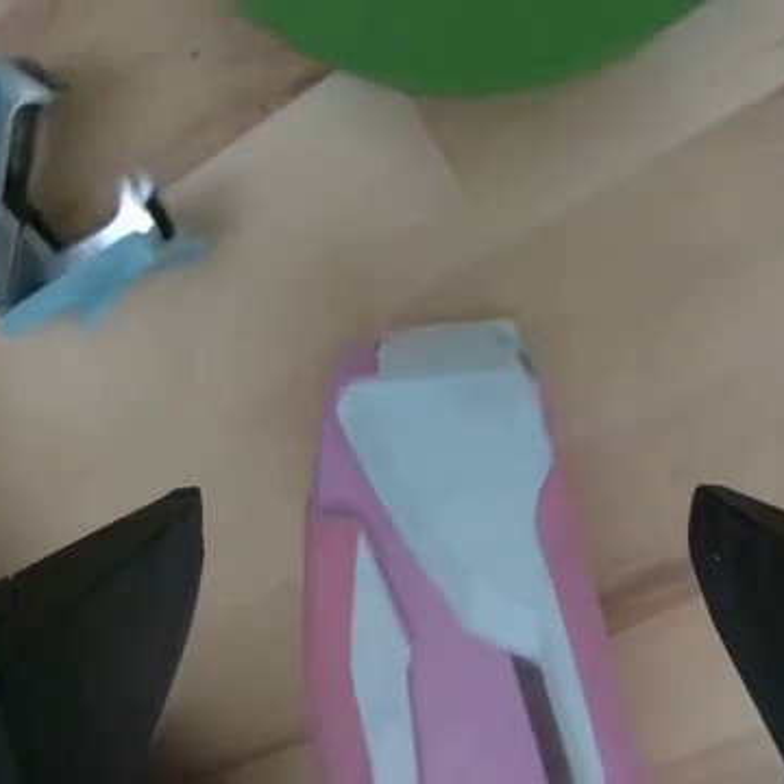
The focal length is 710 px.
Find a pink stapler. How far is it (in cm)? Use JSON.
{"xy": [447, 547], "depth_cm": 12.9}
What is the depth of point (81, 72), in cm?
14.1
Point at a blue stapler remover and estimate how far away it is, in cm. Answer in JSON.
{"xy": [18, 203], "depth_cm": 13.8}
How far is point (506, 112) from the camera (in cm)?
13.5
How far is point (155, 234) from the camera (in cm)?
12.8
